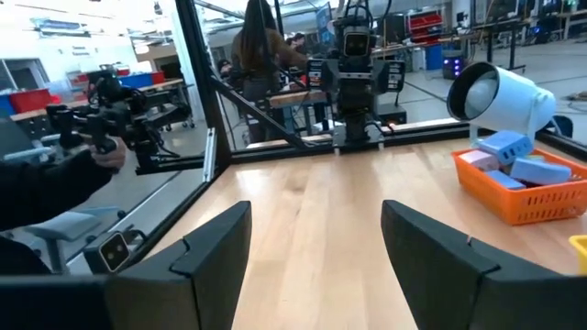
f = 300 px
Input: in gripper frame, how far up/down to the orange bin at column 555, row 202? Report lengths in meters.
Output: Down 0.113 m
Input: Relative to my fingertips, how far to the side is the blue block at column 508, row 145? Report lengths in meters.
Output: Right 0.298 m
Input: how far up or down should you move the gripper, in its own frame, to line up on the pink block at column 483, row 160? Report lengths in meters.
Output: Down 0.093 m
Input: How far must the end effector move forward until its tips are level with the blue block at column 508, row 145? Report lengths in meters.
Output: 0.309 m
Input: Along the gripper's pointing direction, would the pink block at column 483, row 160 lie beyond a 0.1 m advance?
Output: Yes
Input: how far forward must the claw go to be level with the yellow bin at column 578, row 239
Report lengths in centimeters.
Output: 12.3 cm
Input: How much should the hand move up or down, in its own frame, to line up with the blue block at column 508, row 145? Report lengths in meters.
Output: Down 0.068 m
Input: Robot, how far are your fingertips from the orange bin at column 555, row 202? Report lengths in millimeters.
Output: 395 mm
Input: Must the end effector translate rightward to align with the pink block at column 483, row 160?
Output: Yes
